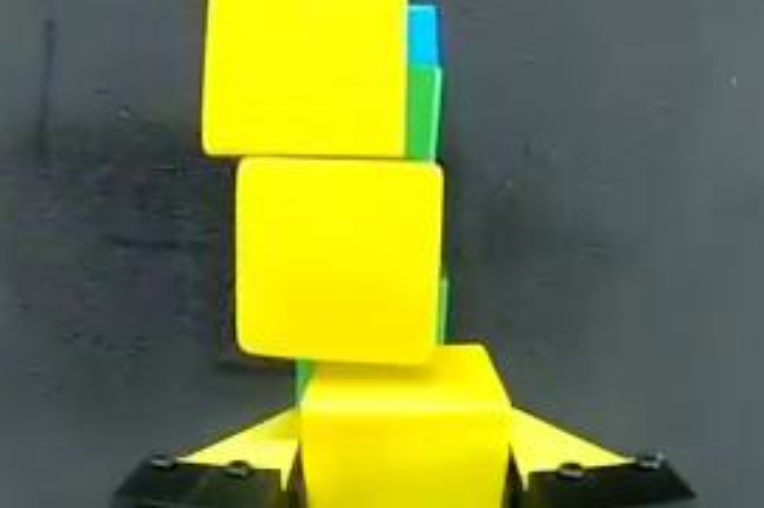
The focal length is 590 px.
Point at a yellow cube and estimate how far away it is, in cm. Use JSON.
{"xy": [304, 57], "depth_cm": 8.5}
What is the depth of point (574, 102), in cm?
17.5
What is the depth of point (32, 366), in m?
0.173
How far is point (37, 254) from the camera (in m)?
0.172
